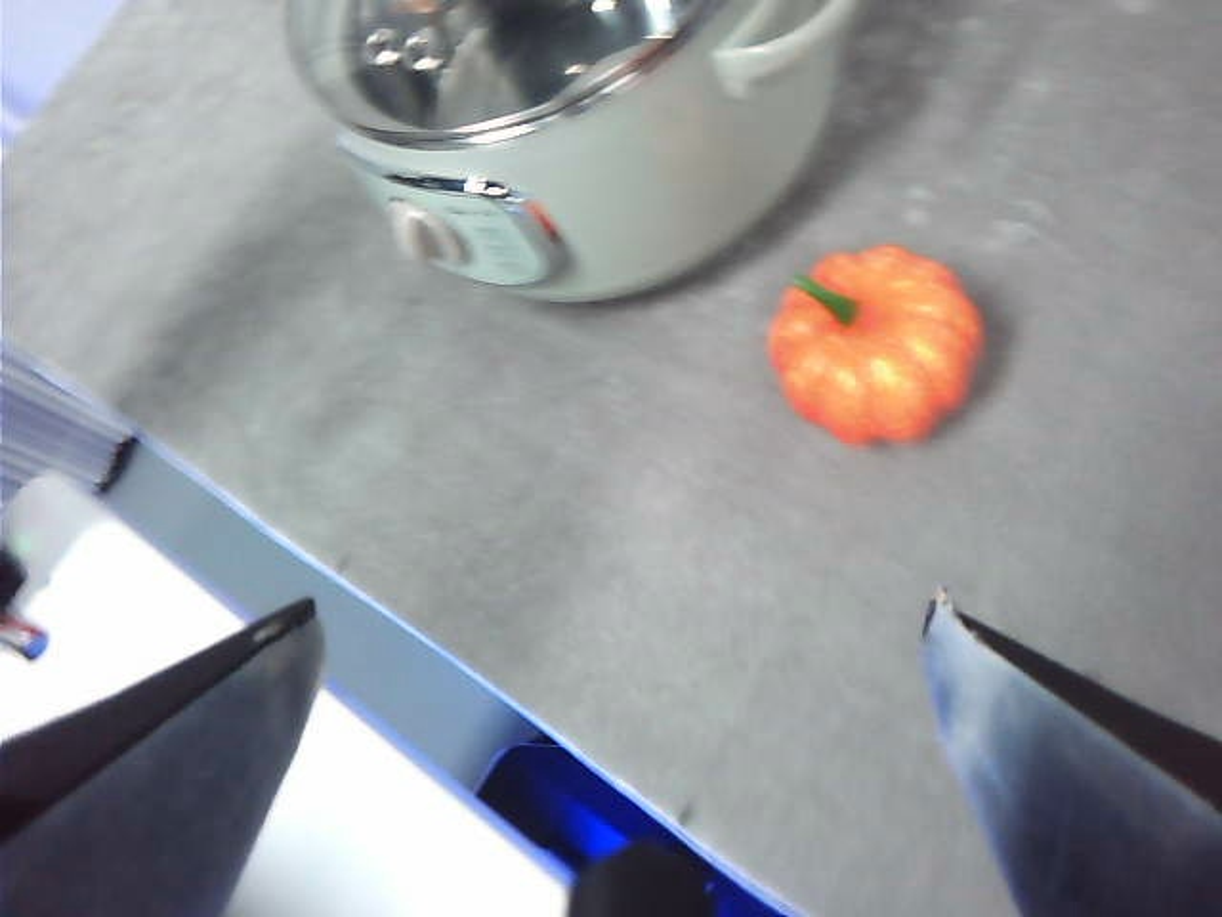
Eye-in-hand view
If objects in the photo were listed from top to bottom, which of the lid or the orange pumpkin would come later? Answer: the orange pumpkin
With image x growing to the right, if the target is the lid and the gripper is at the orange pumpkin, is the error (target x minus gripper x) negative or positive? Answer: negative
For a vector drawn from the lid to the orange pumpkin in image coordinates, does its horizontal component point right or left? Answer: right
Using top-left origin pixel coordinates, which of the orange pumpkin or the lid has the minimum vertical coordinate? Answer: the lid
